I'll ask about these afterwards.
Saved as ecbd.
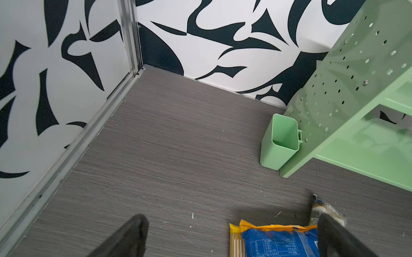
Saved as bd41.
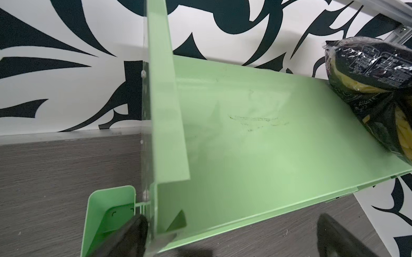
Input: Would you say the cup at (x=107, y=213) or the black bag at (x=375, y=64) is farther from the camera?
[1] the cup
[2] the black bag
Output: [1] the cup
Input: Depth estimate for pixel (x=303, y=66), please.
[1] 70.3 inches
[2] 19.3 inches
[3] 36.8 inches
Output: [2] 19.3 inches
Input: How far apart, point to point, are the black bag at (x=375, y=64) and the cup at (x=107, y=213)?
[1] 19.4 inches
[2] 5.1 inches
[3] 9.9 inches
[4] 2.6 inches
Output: [1] 19.4 inches
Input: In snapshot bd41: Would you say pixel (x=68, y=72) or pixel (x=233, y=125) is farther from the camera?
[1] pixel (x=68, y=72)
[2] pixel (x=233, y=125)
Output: [1] pixel (x=68, y=72)
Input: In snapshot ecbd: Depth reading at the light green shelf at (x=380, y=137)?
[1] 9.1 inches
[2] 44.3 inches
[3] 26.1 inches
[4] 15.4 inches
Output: [4] 15.4 inches
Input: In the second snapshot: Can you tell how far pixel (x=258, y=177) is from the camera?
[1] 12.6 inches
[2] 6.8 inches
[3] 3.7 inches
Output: [2] 6.8 inches
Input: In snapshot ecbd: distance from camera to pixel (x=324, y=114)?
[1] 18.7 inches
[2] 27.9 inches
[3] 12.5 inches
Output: [3] 12.5 inches
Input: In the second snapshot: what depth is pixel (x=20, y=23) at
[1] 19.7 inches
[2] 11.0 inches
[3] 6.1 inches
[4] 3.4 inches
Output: [2] 11.0 inches
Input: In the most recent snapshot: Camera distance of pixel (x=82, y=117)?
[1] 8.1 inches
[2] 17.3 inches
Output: [2] 17.3 inches
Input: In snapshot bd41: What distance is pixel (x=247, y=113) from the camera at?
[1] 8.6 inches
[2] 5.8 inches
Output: [1] 8.6 inches
